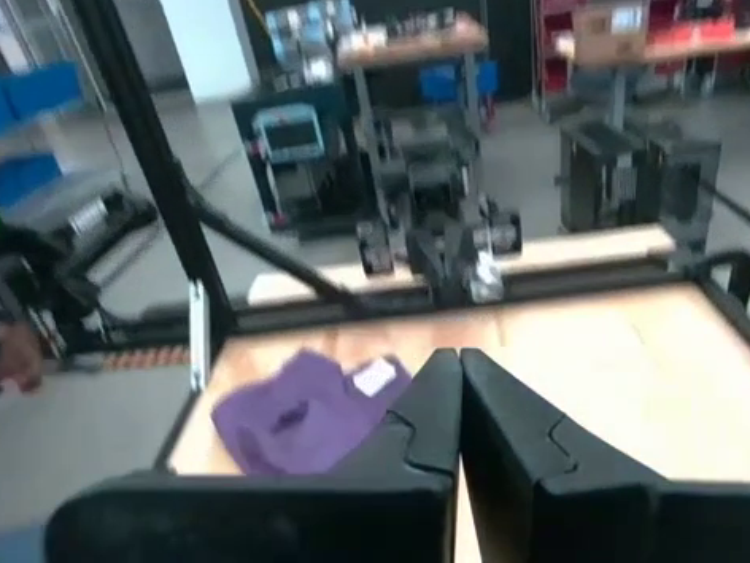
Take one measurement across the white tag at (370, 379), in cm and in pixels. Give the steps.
True size ≈ 5.3 cm
Endpoints: (360, 388), (391, 365)
Size in pixels = sqrt((391 - 360)^2 + (388 - 365)^2) = 39 px
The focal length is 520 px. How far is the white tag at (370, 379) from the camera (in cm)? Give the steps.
Depth = focal length * true size / size in pixels = 520 * 5.3 / 39 = 70.7 cm
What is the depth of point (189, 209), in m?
0.691
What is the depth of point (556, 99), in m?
3.361
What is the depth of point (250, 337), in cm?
79.5
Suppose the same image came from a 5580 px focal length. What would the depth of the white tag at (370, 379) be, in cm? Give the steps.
Depth = focal length * true size / size in pixels = 5580 * 5.3 / 39 = 758.3 cm
